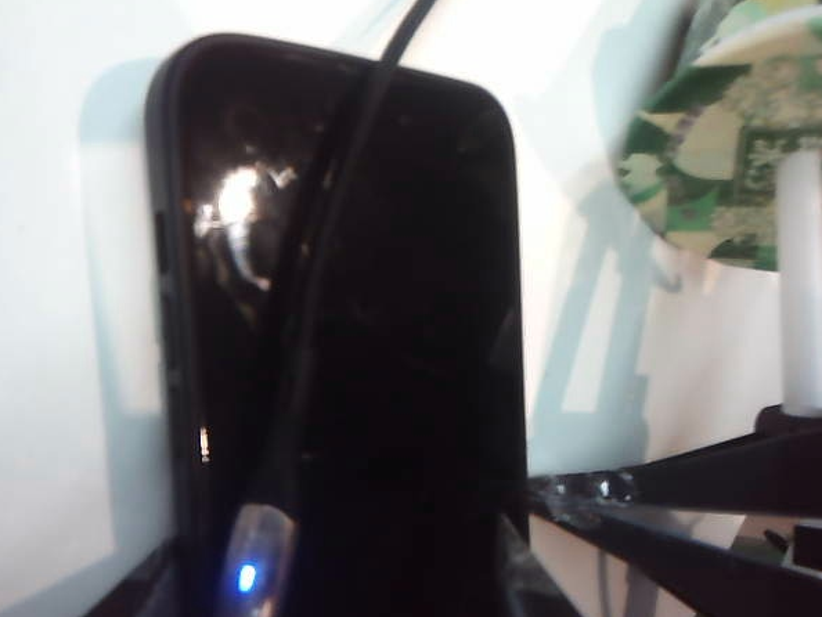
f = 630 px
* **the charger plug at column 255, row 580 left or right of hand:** Left.
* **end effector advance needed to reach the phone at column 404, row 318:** 1.4 inches.
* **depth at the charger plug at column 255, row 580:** 3.7 inches.
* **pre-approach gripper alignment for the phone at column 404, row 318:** Right 0.4 inches, up 0.8 inches.
